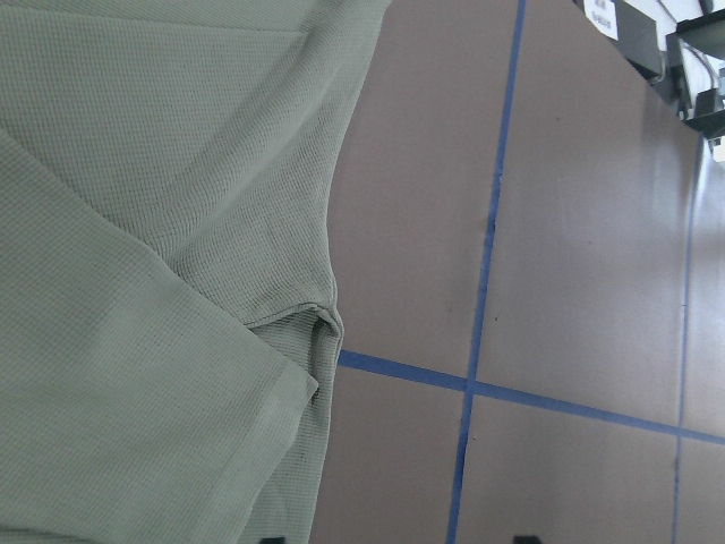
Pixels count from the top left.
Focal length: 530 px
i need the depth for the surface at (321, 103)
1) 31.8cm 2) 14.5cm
1) 31.8cm
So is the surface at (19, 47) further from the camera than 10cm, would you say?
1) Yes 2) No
1) Yes
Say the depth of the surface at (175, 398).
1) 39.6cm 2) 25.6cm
2) 25.6cm
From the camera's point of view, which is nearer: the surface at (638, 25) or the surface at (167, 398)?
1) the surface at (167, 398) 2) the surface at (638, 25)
1) the surface at (167, 398)
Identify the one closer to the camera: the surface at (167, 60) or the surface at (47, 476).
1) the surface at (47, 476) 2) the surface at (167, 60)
1) the surface at (47, 476)
